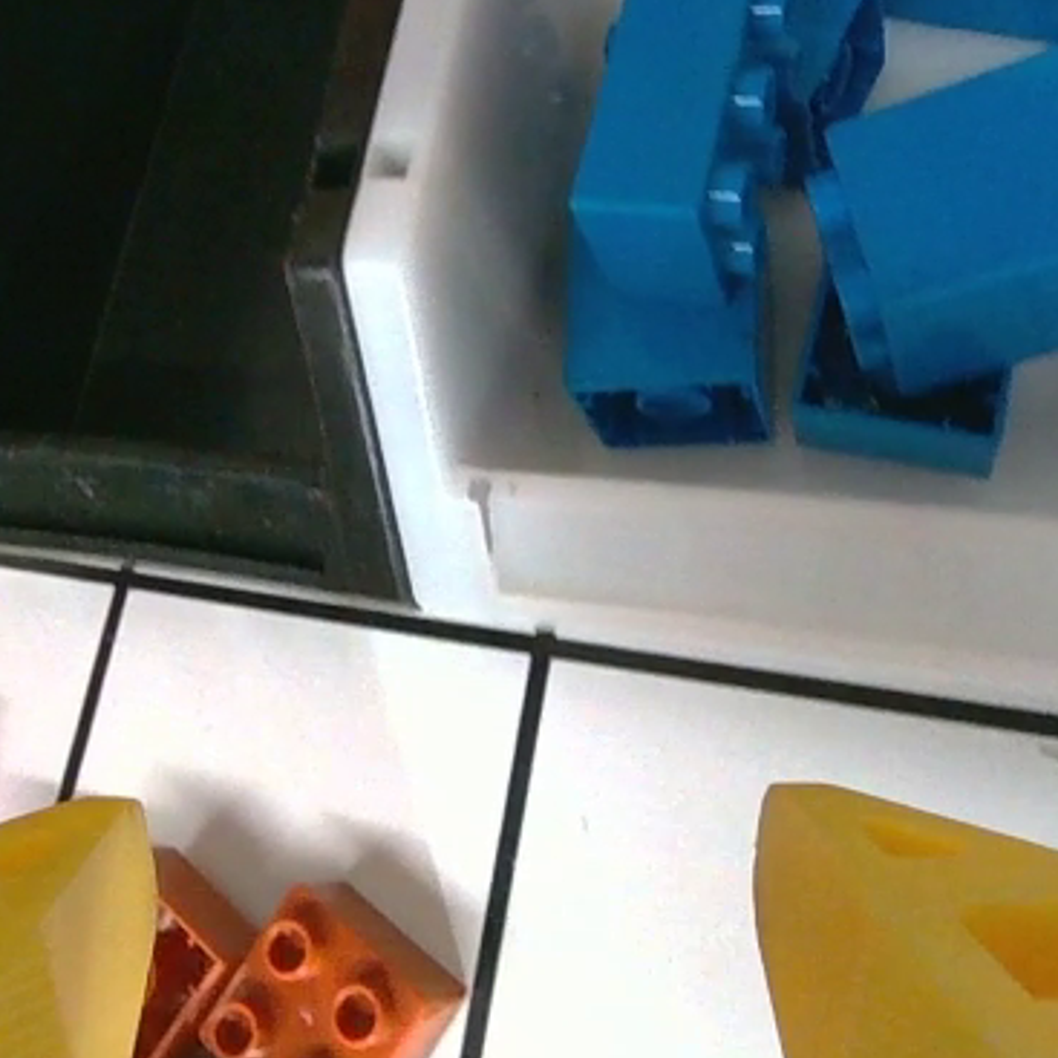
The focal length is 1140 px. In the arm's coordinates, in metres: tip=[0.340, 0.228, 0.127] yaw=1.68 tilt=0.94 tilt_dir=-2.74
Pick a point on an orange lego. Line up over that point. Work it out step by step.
Orange lego: at (330, 1019)
Going straight down, the gripper lands at: (704, 893)
Gap right in the picture ≈ -0.058 m
Gap up in the picture ≈ -0.018 m
Picture right, in the arm's axes = (cos(yaw), sin(yaw)) = (cos(1.68), sin(1.68)) = (-0.109, 0.994)
Picture up, in the arm's axes = (-sin(yaw), cos(yaw)) = (-0.994, -0.109)
Move = gap right × picture right + gap up × picture up = -0.058 × (-0.109, 0.994) + (-0.018) × (-0.994, -0.109) = (0.024, -0.056) m
New position = tip + move = (0.340, 0.228) + (0.024, -0.056) = (0.364, 0.172) m
Length of the move = √(0.024² + (-0.056)²) = 0.061 m
Lined up already (within 0.02 m)? 0.061 ≥ 0.02, so no
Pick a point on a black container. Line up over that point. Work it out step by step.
Black container: at (67, 283)
Going straight down, the gripper lands at: (704, 893)
Gap right in the picture ≈ -0.128 m
Gap up in the picture ≈ 0.137 m
Picture right, in the arm's axes = (cos(yaw), sin(yaw)) = (cos(1.68), sin(1.68)) = (-0.109, 0.994)
Picture up, in the arm's axes = (-sin(yaw), cos(yaw)) = (-0.994, -0.109)
Move = gap right × picture right + gap up × picture up = -0.128 × (-0.109, 0.994) + 0.137 × (-0.994, -0.109) = (-0.122, -0.142) m
New position = tip + move = (0.340, 0.228) + (-0.122, -0.142) = (0.218, 0.086) m
Length of the move = √((-0.122)² + (-0.142)²) = 0.187 m
Lined up already (within 0.02 m)? 0.187 ≥ 0.02, so no
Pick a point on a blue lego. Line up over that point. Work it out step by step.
Blue lego: at (1004, 217)
Going straight down, the gripper lands at: (704, 893)
Gap right in the picture ≈ 0.060 m
Gap up in the picture ≈ 0.080 m
Picture right, in the arm's axes = (cos(yaw), sin(yaw)) = (cos(1.68), sin(1.68)) = (-0.109, 0.994)
Picture up, in the arm's axes = (-sin(yaw), cos(yaw)) = (-0.994, -0.109)
Move = gap right × picture right + gap up × picture up = 0.060 × (-0.109, 0.994) + 0.080 × (-0.994, -0.109) = (-0.086, 0.051) m
New position = tip + move = (0.340, 0.228) + (-0.086, 0.051) = (0.254, 0.279) m
Length of the move = √((-0.086)² + 0.051²) = 0.100 m
Lined up already (within 0.02 m)? 0.100 ≥ 0.02, so no
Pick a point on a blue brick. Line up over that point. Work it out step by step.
Blue brick: at (947, 428)
Going straight down, the gripper lands at: (704, 893)
Gap right in the picture ≈ 0.050 m
Gap up in the picture ≈ 0.065 m
Picture right, in the arm's axes = (cos(yaw), sin(yaw)) = (cos(1.68), sin(1.68)) = (-0.109, 0.994)
Picture up, in the arm's axes = (-sin(yaw), cos(yaw)) = (-0.994, -0.109)
Move = gap right × picture right + gap up × picture up = 0.050 × (-0.109, 0.994) + 0.065 × (-0.994, -0.109) = (-0.070, 0.043) m
New position = tip + move = (0.340, 0.228) + (-0.070, 0.043) = (0.270, 0.271) m
Length of the move = √((-0.070)² + 0.043²) = 0.082 m
Lined up already (within 0.02 m)? 0.082 ≥ 0.02, so no
